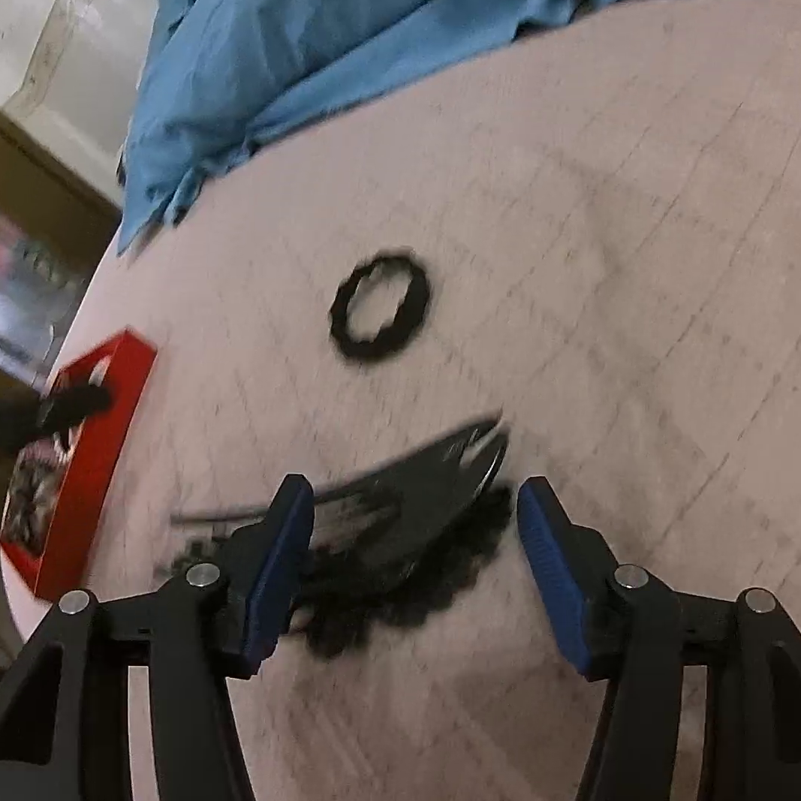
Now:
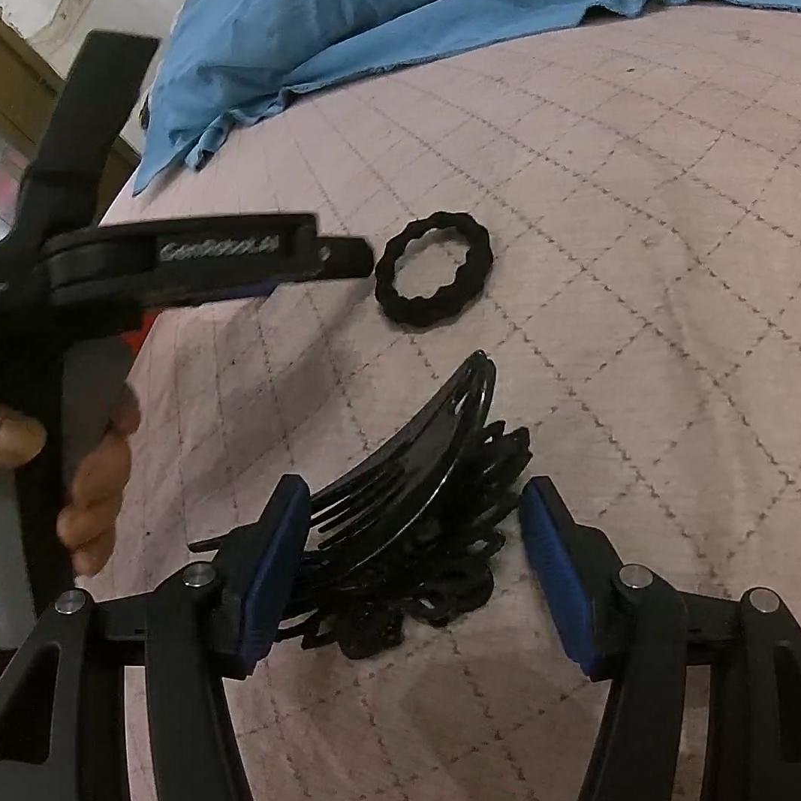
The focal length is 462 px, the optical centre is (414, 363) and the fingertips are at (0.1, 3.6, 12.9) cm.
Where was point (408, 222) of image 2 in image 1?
[354, 266]
